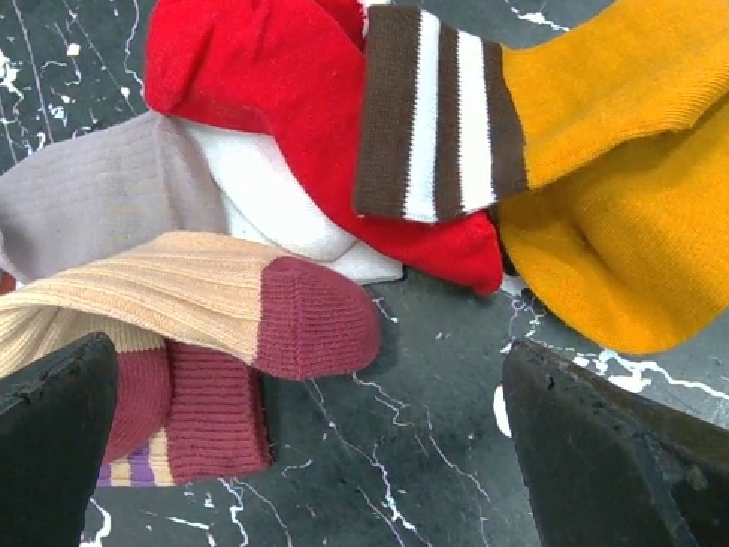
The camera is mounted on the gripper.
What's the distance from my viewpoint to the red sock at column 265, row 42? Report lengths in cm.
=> 21.4 cm.
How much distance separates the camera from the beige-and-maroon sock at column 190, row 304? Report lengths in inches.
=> 7.8 in.
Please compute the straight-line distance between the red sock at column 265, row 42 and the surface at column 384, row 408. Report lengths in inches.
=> 5.5 in.
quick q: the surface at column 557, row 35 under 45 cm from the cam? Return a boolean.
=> True
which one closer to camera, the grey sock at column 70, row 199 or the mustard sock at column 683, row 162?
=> The mustard sock.
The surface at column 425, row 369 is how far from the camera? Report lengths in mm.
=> 248 mm.
